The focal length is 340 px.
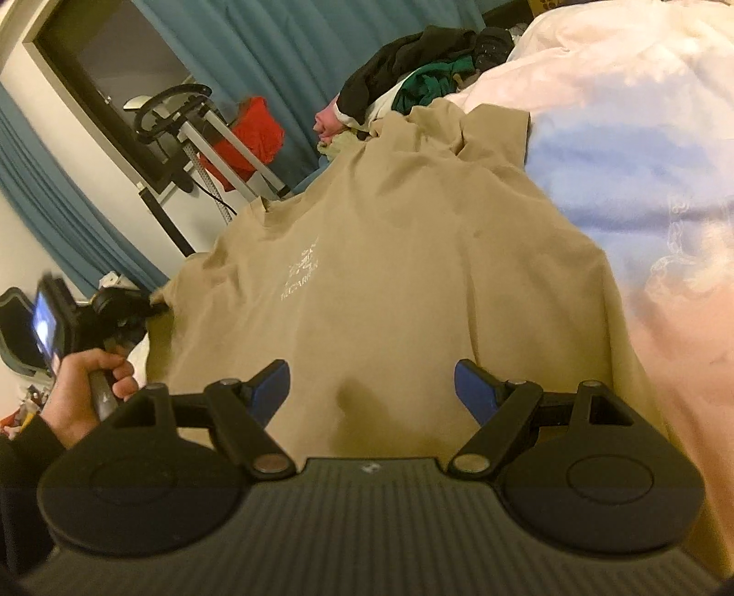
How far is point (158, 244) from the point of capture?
1.551 m

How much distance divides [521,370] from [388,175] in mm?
219

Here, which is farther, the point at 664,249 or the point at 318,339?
the point at 318,339

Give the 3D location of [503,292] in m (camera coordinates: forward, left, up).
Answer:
(0.181, -0.073, -0.004)

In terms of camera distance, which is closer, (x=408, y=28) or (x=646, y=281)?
(x=646, y=281)

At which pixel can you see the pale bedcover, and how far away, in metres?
(642, 151), 0.173 metres

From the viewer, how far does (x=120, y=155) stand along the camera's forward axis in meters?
1.315

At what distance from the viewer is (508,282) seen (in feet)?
0.597

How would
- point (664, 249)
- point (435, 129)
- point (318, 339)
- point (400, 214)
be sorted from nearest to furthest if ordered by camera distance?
point (664, 249)
point (318, 339)
point (400, 214)
point (435, 129)

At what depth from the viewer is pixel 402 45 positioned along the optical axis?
34.15 inches

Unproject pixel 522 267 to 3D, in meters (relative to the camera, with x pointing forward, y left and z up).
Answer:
(0.180, -0.084, 0.010)

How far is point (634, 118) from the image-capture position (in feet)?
0.632

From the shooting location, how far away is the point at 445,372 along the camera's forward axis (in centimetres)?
16.4

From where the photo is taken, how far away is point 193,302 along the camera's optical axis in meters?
0.394

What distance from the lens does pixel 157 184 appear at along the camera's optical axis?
4.738 feet

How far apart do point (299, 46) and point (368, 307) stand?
4.442 feet

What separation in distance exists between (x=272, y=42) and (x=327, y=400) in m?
1.414

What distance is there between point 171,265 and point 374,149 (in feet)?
5.466
